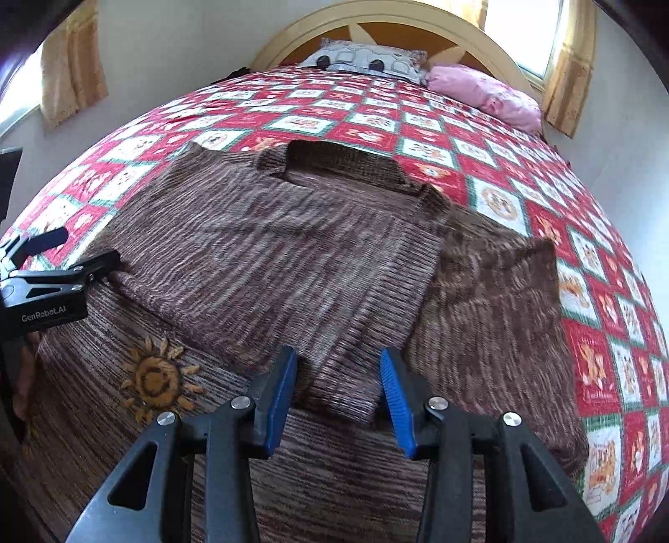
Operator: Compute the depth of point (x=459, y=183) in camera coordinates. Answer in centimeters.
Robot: 25.4 cm
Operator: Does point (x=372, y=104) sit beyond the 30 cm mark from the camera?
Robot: Yes
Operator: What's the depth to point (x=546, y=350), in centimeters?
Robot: 11.9 cm
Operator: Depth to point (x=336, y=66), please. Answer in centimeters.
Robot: 88.8 cm
